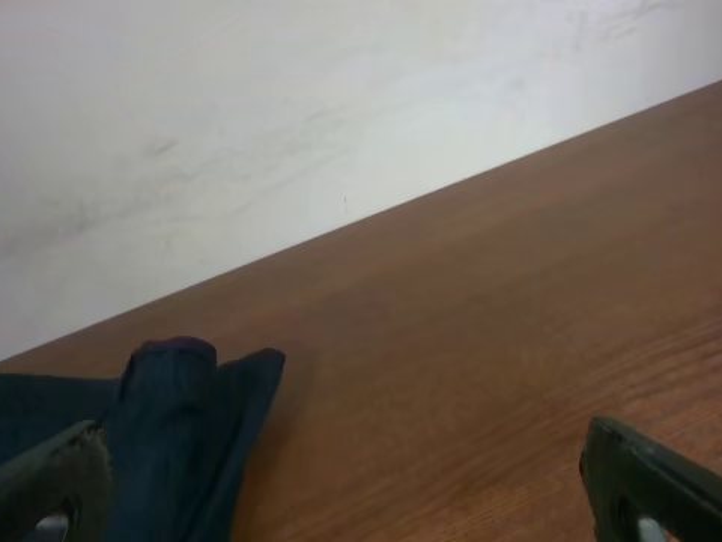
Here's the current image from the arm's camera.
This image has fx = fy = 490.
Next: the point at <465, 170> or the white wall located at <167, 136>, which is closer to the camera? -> the white wall located at <167, 136>
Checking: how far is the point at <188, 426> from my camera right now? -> 11.3 inches
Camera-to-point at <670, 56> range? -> 27.4 inches
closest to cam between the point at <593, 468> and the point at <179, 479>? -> the point at <593, 468>
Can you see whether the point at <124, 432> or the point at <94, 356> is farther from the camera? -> the point at <94, 356>
